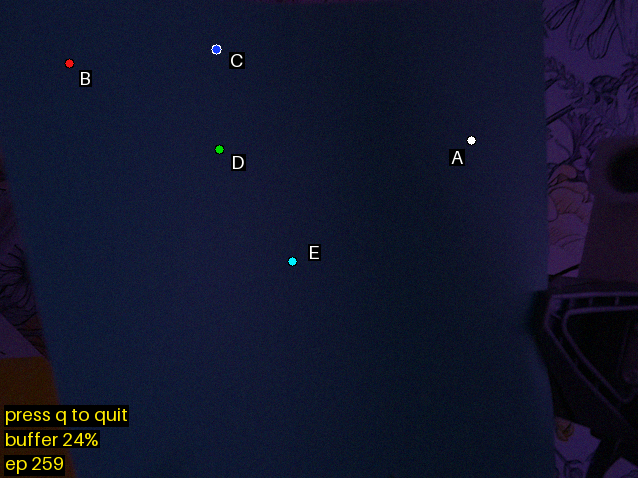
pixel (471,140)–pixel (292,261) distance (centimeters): 7.8
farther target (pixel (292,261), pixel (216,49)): pixel (292,261)
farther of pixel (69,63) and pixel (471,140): pixel (471,140)
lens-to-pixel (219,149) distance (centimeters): 9.1
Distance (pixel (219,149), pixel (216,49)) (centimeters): 1.8
